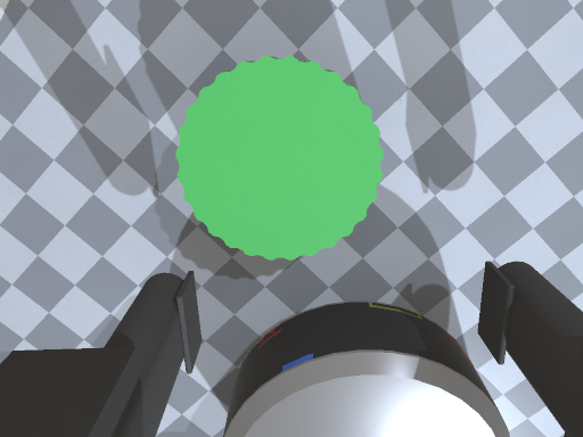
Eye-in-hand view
The surface at (146, 224) from the cap at (279, 157), distance?
=> My estimate is 5.4 cm.
Check which of the surface at (205, 307) and the cap at (279, 157) is farther from the camera.
=> The surface at (205, 307), I'd say.
Which one is farther, camera-wise: the surface at (203, 49) or the surface at (58, 409)?
=> It's the surface at (203, 49).
